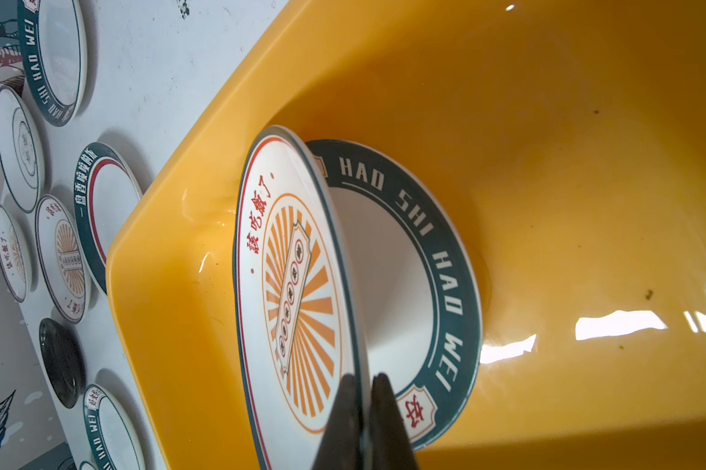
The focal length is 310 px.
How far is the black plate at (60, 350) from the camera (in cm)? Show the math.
Real size ≈ 14.1 cm
Opposite edges: (51, 319), (75, 404)
Size in the image = √((75 − 51)² + (404 − 319)²) = 88 px
Depth = focal length × real size / size in the image = 310 × 14.1 / 88 = 49.7 cm
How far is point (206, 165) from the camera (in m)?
0.18
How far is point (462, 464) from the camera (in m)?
0.17
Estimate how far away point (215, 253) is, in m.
0.26
